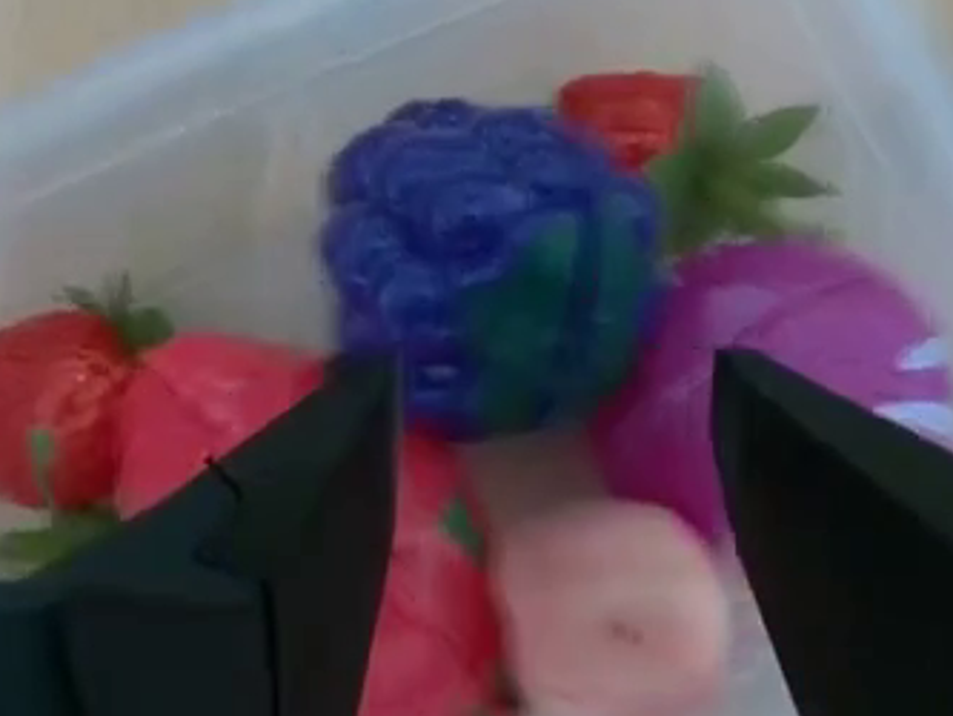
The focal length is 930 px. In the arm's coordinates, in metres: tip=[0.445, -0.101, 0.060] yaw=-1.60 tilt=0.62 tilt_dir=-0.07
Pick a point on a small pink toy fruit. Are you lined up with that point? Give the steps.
Small pink toy fruit: at (611, 597)
Going straight down, the gripper lands at: (539, 396)
Gap right in the image ≈ 0.010 m
Gap up in the image ≈ -0.026 m
Image right, in the arm's axes = (cos(yaw), sin(yaw)) = (cos(-1.60), sin(-1.60)) = (-0.029, -1.000)
Image up, in the arm's axes = (-sin(yaw), cos(yaw)) = (1.000, -0.029)
Move = gap right · image right + gap up · image up = 0.010 · (-0.029, -1.000) + (-0.026) · (1.000, -0.029) = (-0.026, -0.009) m
New position = tip + move = (0.445, -0.101) + (-0.026, -0.009) = (0.419, -0.110) m
Length of the move = √((-0.026)² + (-0.009)²) = 0.028 m
Lined up (within 0.02 m)? 0.028 ≥ 0.02, so no
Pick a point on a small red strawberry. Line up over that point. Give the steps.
Small red strawberry: at (18, 393)
Going straight down, the gripper lands at: (539, 396)
Gap right in the image ≈ -0.077 m
Gap up in the image ≈ 0.002 m
Image right, in the arm's axes = (cos(yaw), sin(yaw)) = (cos(-1.60), sin(-1.60)) = (-0.029, -1.000)
Image up, in the arm's axes = (-sin(yaw), cos(yaw)) = (1.000, -0.029)
Move = gap right · image right + gap up · image up = -0.077 · (-0.029, -1.000) + 0.002 · (1.000, -0.029) = (0.004, 0.077) m
New position = tip + move = (0.445, -0.101) + (0.004, 0.077) = (0.449, -0.024) m
Length of the move = √(0.004² + 0.077²) = 0.077 m
Already lined up (within 0.02 m)? 0.077 ≥ 0.02, so no
